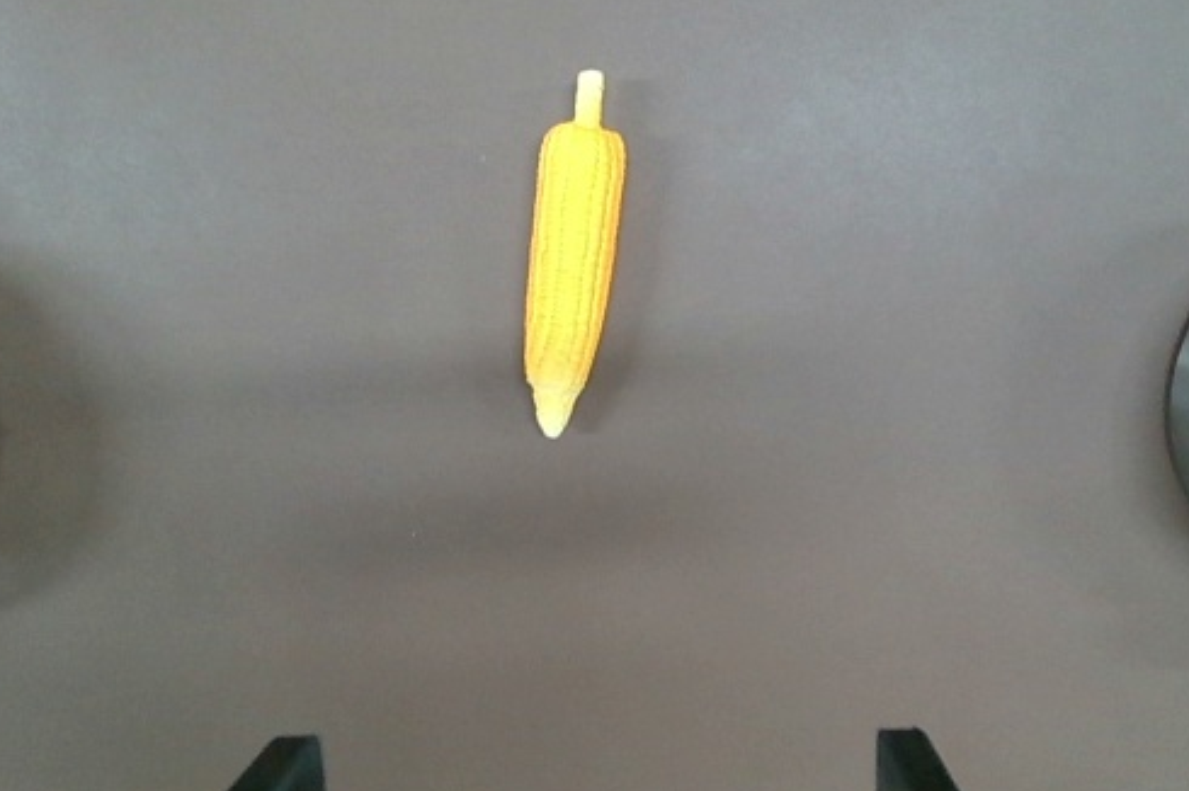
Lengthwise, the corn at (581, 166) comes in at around 21 cm.
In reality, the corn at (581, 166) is 5 cm wide.
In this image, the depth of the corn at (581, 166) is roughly 52 cm.
